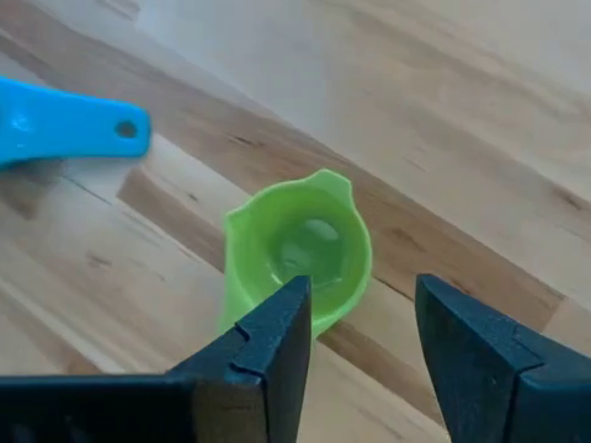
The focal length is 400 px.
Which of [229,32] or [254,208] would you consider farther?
[229,32]

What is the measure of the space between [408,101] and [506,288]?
107 millimetres

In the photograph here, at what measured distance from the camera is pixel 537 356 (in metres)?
0.06

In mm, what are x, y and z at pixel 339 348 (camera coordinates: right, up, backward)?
(23, -67, -207)

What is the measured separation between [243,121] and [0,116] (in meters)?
0.13

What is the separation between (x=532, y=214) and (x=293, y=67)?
145 mm

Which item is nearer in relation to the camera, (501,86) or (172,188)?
(501,86)

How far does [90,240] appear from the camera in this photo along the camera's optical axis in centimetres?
24.3

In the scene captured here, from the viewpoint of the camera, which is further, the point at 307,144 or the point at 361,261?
the point at 307,144

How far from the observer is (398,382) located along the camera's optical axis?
7.85 inches

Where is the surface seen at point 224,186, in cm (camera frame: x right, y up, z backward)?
(-3.8, 1.9, -22.4)

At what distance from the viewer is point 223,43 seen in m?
0.23

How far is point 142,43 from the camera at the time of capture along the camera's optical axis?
0.783 feet

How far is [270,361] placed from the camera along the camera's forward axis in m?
0.06

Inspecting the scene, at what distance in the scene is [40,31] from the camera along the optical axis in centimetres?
25.5

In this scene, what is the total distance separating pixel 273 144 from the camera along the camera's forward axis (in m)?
0.22

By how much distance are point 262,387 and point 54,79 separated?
0.865 feet
